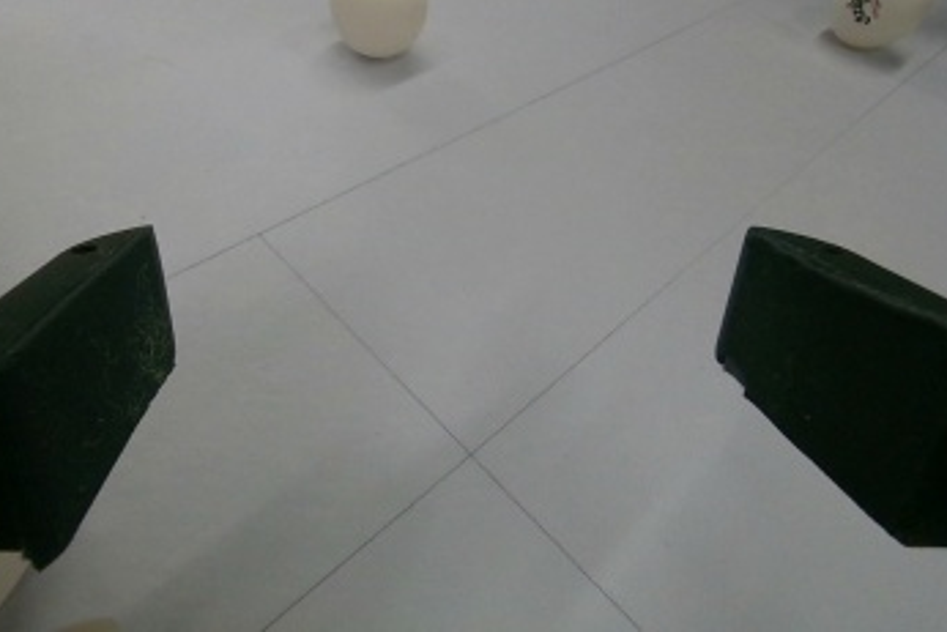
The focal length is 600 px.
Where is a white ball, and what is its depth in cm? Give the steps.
Position in the image: (384, 9)
Endpoints: (335, 16), (425, 16)
Size in the image = 425 − 335 = 90 px
Physical size ≈ 3.6 cm
Depth = focal length × physical size ÷ size in the image = 600 × 3.6 ÷ 90 = 24.0 cm
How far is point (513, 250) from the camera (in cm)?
18.6
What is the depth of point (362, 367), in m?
0.153
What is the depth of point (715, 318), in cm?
17.6
